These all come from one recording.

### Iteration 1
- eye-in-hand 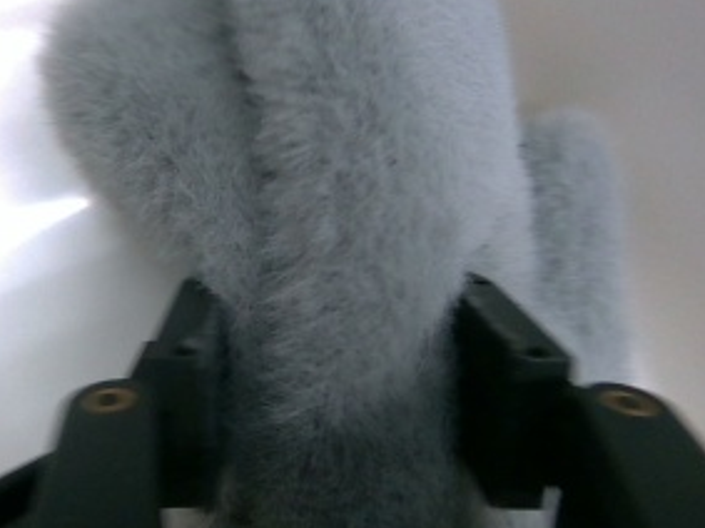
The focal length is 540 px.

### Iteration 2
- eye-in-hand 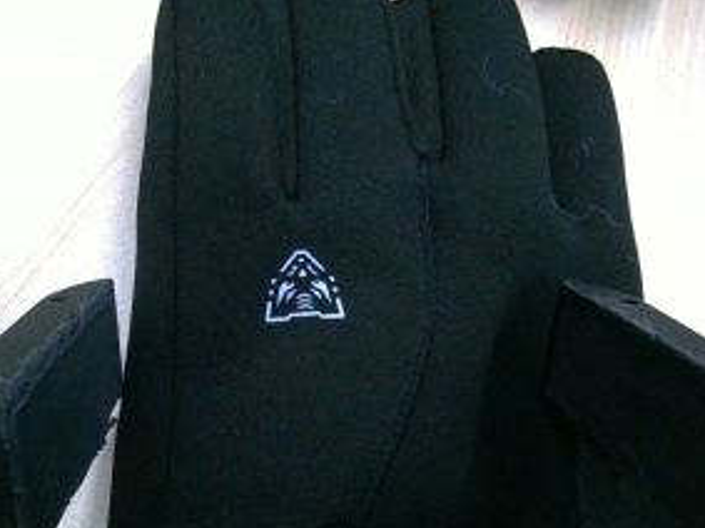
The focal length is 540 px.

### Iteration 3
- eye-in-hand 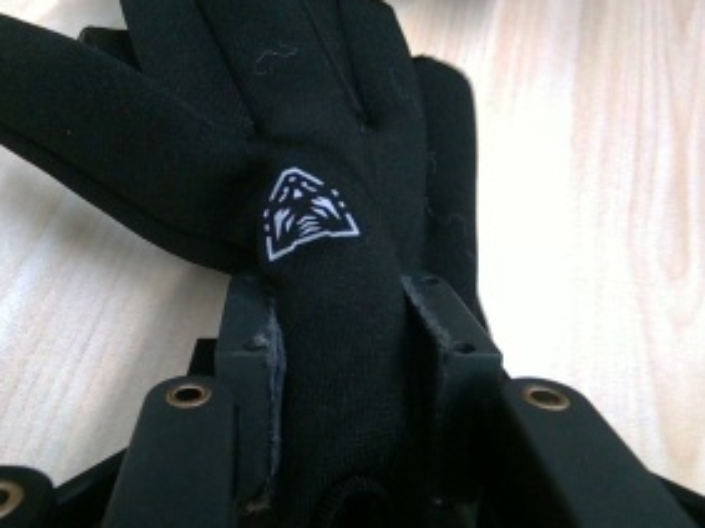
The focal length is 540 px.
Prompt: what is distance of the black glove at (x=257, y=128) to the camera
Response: 10.9 cm.

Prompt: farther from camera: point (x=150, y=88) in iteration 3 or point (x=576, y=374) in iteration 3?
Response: Point (x=576, y=374) in iteration 3.

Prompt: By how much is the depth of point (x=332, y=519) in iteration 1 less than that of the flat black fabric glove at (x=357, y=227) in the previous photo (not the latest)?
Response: 2.5 cm.

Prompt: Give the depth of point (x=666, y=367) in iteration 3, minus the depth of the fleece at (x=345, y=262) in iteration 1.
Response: 6.7 cm.

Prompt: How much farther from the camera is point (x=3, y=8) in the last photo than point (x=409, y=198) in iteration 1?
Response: 4.5 cm.

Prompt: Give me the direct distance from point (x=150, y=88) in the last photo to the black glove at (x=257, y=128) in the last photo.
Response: 2.3 cm.

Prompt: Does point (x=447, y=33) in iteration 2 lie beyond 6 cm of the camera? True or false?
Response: True.

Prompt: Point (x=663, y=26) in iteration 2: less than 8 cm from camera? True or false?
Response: False.

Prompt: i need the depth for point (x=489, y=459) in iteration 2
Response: 9.6 cm.

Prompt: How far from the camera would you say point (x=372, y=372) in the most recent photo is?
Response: 8.4 cm.

